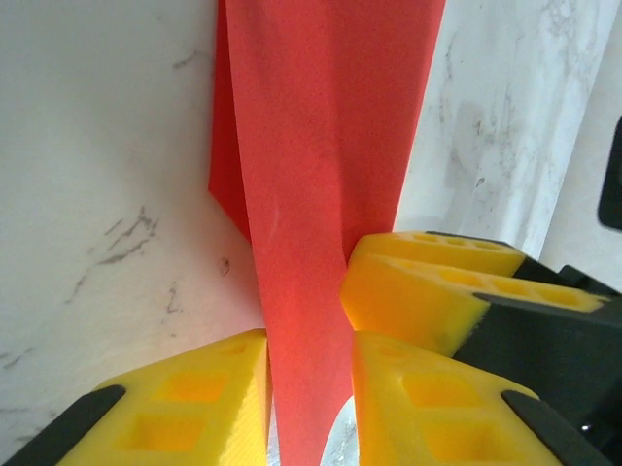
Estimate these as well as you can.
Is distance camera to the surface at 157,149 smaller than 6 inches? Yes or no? yes
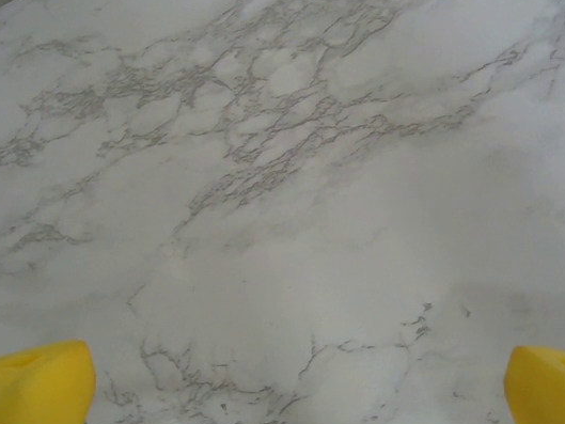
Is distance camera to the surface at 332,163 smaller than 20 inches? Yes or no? yes
